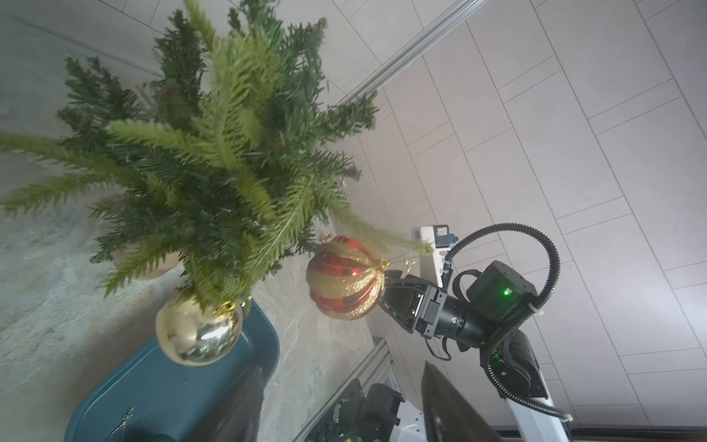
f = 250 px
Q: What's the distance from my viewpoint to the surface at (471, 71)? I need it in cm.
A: 66.8 centimetres
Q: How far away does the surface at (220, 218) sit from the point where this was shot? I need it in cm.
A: 21.6 centimetres
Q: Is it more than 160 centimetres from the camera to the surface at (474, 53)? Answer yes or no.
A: no
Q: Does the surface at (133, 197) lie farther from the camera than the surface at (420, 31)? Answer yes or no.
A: no
